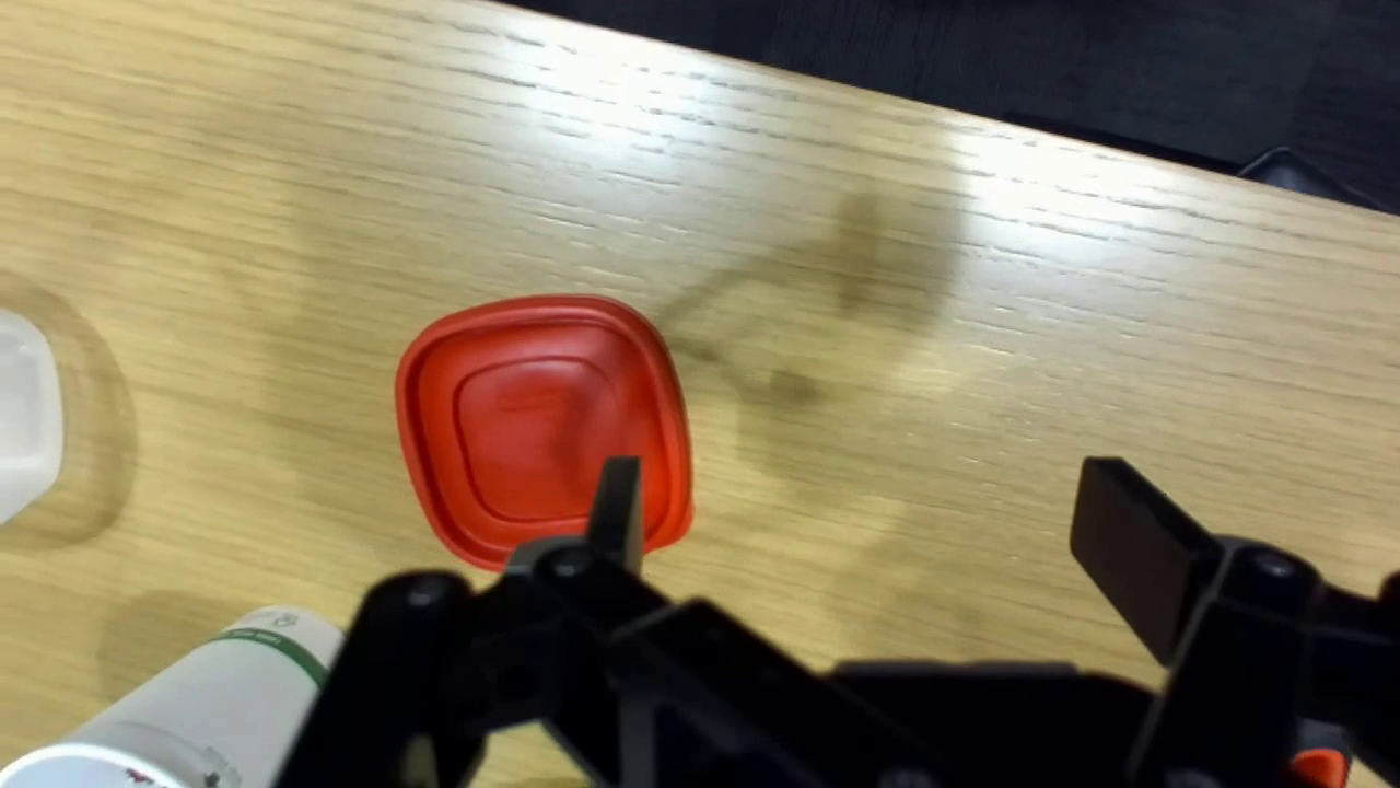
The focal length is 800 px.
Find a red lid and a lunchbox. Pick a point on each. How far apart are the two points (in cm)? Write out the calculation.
Red lid: pixel (532, 427), depth ≈ 32.4 cm
Lunchbox: pixel (22, 416), depth ≈ 31.3 cm
Difference in the image plane ≈ 19.6 cm
Depth difference = 32.4 − 31.3 = 1.1 cm
Total distance = √(difference in the image plane² + depth difference²) = √(19.6² + 1.1²) = 19.6 cm
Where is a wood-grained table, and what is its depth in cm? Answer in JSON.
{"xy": [273, 220], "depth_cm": 31.2}
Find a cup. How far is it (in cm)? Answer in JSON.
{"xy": [208, 699], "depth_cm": 29.0}
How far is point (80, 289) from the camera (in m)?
0.326
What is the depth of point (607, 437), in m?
0.322
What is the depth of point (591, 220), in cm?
30.2
